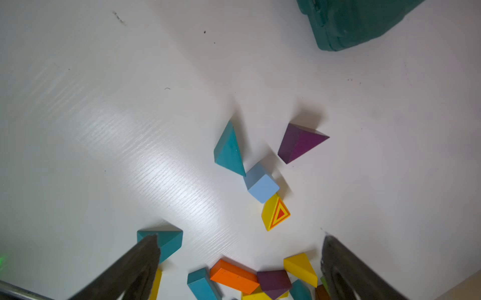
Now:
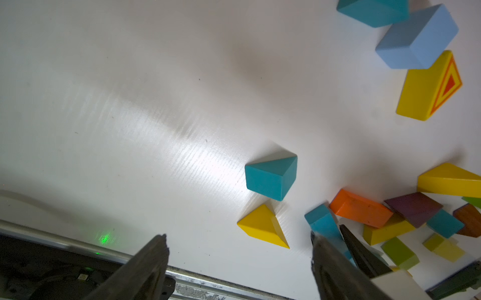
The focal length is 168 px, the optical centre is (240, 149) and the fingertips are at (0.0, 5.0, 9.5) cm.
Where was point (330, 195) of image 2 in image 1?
[211, 262]
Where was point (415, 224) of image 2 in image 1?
[271, 296]
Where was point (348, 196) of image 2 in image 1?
[222, 266]
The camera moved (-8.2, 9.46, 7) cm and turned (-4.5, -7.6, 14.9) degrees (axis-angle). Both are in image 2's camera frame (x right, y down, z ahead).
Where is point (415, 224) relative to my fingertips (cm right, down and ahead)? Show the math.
Same point in image 1: (271, 296)
Lens distortion: small
Corrected for the turn = (271, 296) rotated by (4.5, 7.6, -14.9) degrees = (327, 265)
Shift in x = 327 − 415 = -88 px
Pixels from centre = 327 − 240 = 87 px
Depth = (focal length × move right − pixels from centre × move ahead) ÷ shift = (168 × (-8.2) − 87 × 7) ÷ (-88) = (-1377.6 − 609) ÷ (-88) = -1986.6 ÷ (-88) = 22.6 cm
Right of the camera ≈ 23.7 cm
Down from the camera ≈ 9.4 cm
From the fingertips = (right, down, depth) − fingertips = (23.7, 9.4, 22.6) − (0.0, 5.0, 9.5) = (23.7, 4.4, 13.1) cm
Between the fingers? no
